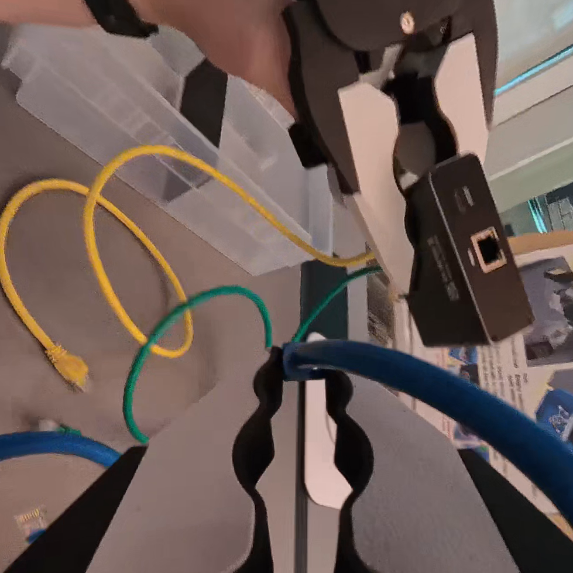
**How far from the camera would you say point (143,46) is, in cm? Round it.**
56

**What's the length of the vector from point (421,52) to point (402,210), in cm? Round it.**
7

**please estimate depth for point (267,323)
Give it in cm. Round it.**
51

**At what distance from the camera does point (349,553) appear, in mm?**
66

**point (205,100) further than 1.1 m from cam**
No

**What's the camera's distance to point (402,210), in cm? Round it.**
23

